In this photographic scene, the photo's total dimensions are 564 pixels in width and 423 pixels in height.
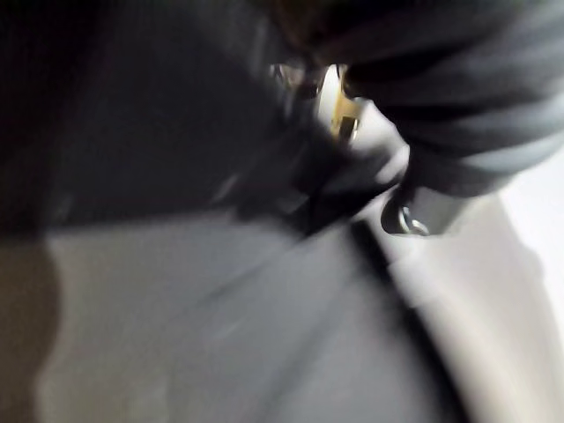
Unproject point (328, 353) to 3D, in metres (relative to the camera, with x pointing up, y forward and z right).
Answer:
(-0.066, 0.129, 0.019)

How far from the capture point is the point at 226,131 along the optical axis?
0.355 ft

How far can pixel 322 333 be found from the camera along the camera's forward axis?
12.9 centimetres

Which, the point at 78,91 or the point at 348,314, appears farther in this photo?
the point at 348,314

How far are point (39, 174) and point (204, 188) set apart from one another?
0.171ft

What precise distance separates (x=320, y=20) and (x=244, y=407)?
0.126 metres

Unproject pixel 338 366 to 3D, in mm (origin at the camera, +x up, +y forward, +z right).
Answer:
(-73, 131, 24)

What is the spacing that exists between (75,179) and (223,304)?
0.069 metres

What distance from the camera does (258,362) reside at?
0.107 m

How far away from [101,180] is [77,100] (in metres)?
0.028

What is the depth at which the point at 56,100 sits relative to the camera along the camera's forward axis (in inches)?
3.49

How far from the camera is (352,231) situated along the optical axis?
0.143 metres

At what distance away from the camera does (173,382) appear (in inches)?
3.39

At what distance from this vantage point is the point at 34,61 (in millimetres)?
84

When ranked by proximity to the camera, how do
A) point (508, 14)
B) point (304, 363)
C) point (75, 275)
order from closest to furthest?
point (508, 14) < point (75, 275) < point (304, 363)

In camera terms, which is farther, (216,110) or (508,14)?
(216,110)

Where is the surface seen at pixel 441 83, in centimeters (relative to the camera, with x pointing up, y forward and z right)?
(2.4, 4.7, 2.7)

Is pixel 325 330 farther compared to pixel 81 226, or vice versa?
pixel 325 330

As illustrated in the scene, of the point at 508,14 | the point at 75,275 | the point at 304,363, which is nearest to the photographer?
the point at 508,14

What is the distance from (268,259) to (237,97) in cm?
6.9

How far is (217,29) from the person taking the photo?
0.092m

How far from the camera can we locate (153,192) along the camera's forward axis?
0.102m
